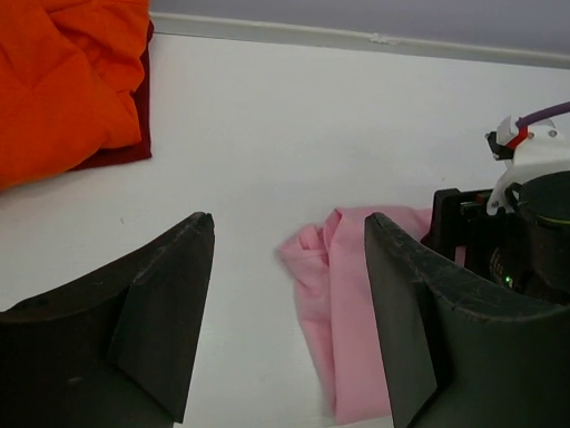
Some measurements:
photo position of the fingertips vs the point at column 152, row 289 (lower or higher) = higher
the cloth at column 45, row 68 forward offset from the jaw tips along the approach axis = 0.26 metres
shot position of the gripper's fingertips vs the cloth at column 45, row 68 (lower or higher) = lower
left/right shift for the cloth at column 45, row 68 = left: 0.25 metres
